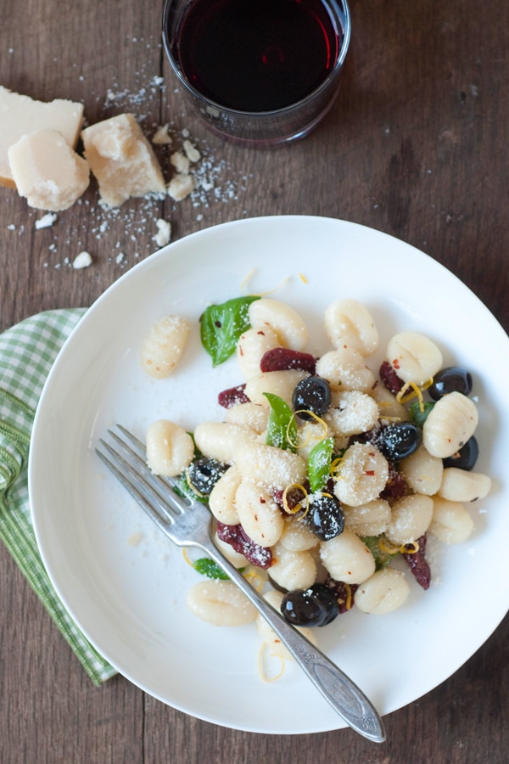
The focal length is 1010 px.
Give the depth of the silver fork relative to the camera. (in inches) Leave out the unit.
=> 18.6
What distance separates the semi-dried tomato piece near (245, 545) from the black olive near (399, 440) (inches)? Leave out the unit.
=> 3.3
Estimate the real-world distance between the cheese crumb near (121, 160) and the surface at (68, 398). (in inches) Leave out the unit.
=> 4.7
